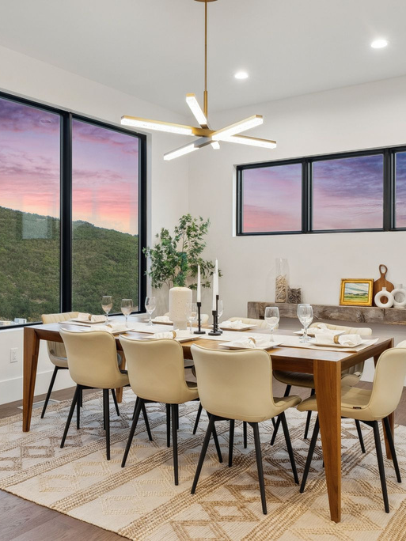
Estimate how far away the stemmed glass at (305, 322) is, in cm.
286.9
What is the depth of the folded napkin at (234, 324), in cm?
359.0
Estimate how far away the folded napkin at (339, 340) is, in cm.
278.1
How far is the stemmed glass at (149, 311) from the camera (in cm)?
357.0
